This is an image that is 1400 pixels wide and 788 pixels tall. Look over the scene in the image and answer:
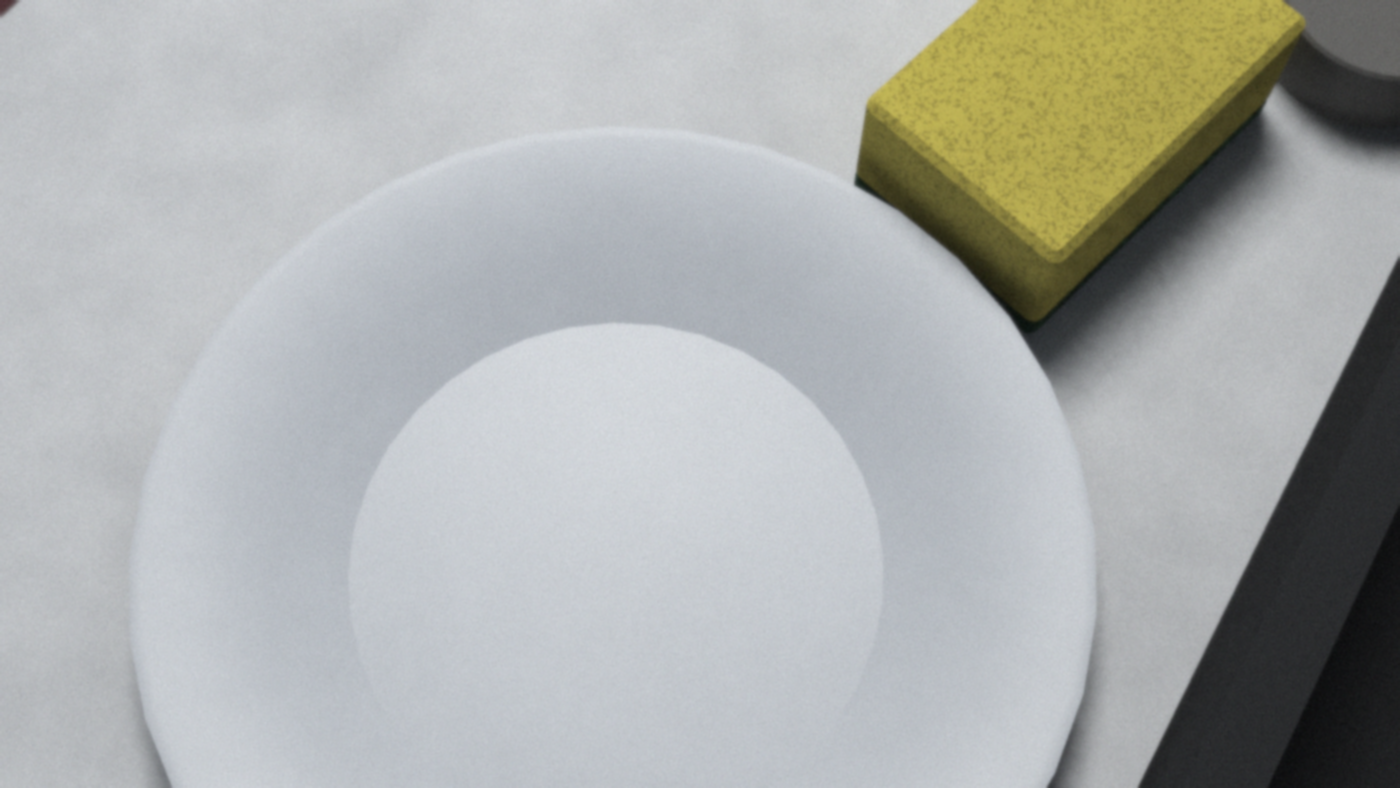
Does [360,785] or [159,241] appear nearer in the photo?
[360,785]

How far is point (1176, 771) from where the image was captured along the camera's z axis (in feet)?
1.22

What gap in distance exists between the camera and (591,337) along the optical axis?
463mm

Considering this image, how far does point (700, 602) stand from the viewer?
0.44 meters

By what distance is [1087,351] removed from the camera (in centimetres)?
46.6

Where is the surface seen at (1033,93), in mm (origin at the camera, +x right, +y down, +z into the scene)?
(76, -68, 448)

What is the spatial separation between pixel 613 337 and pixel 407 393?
5.0 centimetres

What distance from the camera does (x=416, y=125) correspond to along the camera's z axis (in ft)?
1.61

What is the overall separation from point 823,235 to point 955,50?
0.171ft

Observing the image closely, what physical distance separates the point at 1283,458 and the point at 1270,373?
0.85 inches

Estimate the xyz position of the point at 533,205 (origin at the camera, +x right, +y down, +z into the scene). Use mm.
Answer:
(-39, -45, 465)

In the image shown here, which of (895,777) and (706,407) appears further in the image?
(706,407)

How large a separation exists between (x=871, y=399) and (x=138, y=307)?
0.18 meters

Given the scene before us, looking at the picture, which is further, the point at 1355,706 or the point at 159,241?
the point at 159,241

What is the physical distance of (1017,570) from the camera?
0.43m

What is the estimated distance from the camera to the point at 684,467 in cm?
45.0

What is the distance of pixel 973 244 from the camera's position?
1.492 feet
